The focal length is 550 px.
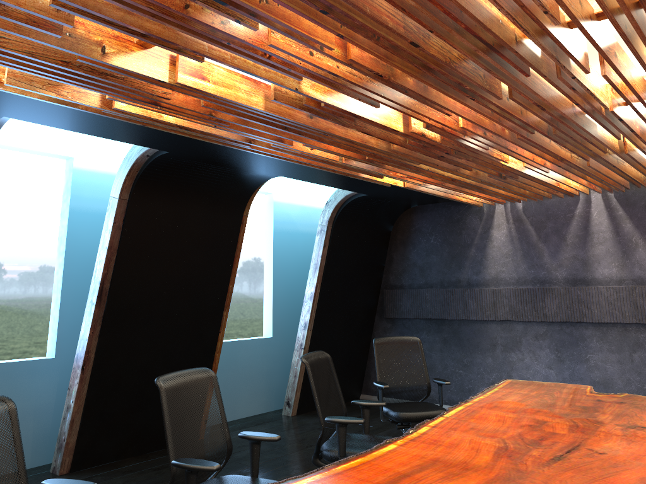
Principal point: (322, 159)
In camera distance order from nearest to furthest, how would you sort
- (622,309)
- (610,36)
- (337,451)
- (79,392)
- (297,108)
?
(610,36), (297,108), (337,451), (79,392), (622,309)

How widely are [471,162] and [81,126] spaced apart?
3621 millimetres

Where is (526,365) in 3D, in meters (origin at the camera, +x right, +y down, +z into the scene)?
(2.76, 2.80, 7.50)

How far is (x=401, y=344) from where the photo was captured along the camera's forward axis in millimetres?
6038

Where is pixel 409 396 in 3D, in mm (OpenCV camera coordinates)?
(911, 2497, 5808)

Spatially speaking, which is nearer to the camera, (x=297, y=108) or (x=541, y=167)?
(x=297, y=108)

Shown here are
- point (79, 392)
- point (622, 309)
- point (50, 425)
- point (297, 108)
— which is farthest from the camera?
point (622, 309)

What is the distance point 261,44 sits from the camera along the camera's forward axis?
281cm

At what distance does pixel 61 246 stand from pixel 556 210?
20.8 feet

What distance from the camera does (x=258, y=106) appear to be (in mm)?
3728

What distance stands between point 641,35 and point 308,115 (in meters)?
2.20

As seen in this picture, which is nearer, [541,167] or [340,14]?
[340,14]

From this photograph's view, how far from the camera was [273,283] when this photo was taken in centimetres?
865

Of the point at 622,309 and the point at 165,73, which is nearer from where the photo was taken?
the point at 165,73

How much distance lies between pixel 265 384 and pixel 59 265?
3.58 metres

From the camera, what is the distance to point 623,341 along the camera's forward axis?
682 cm

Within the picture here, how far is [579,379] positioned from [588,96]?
16.2 ft

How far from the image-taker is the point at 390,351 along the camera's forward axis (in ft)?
19.6

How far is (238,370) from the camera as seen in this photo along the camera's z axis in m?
7.85

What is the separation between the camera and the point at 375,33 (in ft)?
8.71

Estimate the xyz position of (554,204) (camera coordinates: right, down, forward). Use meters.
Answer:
(3.20, 0.63, 7.63)

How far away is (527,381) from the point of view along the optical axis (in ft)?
18.1

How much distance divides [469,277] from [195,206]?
431cm
